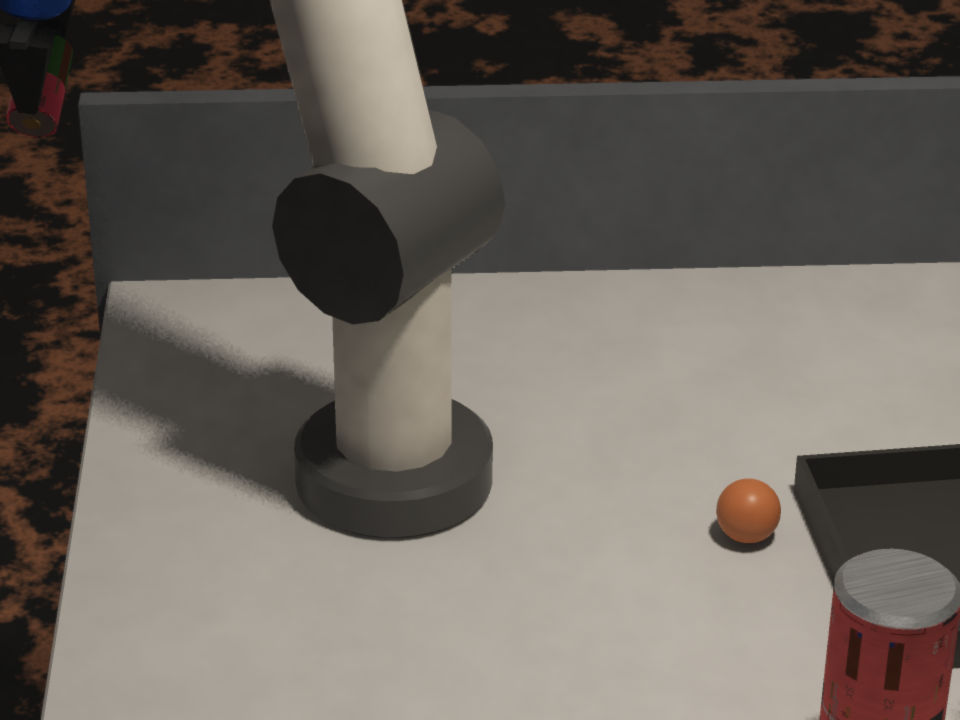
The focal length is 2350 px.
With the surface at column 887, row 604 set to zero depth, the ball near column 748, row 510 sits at 22 cm.
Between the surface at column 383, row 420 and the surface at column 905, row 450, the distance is 33 cm.
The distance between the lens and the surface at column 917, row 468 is 150 cm.
